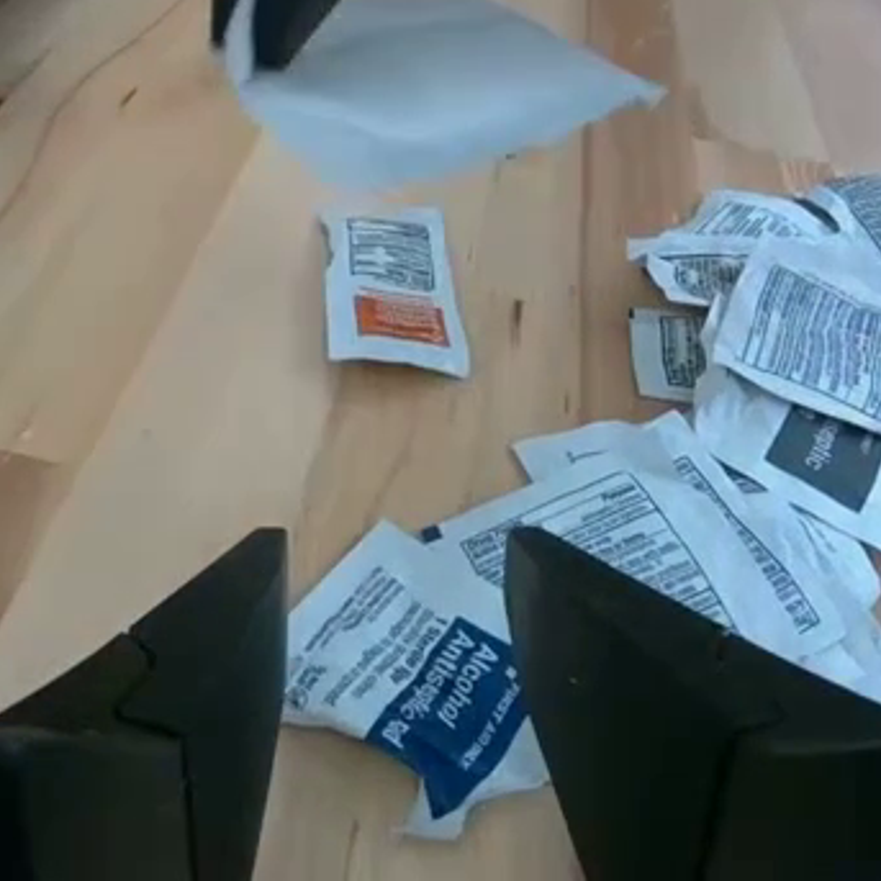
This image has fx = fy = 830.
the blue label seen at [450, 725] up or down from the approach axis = down
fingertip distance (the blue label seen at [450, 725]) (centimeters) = 4
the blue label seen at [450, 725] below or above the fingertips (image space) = below
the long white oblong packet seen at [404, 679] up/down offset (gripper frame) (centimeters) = 3 down
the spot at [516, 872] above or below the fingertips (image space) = below
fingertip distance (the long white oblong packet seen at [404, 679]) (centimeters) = 3
